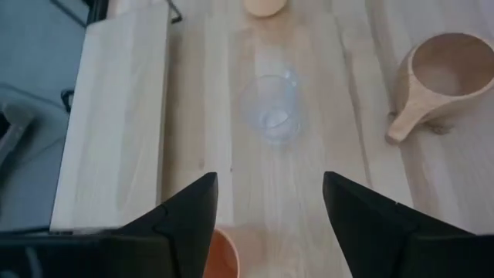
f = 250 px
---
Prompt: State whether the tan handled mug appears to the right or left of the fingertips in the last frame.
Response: right

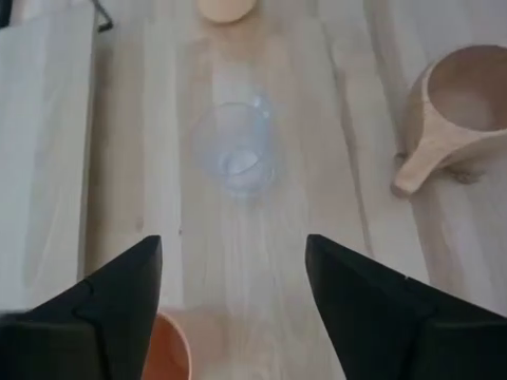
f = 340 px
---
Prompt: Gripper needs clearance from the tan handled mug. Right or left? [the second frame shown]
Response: left

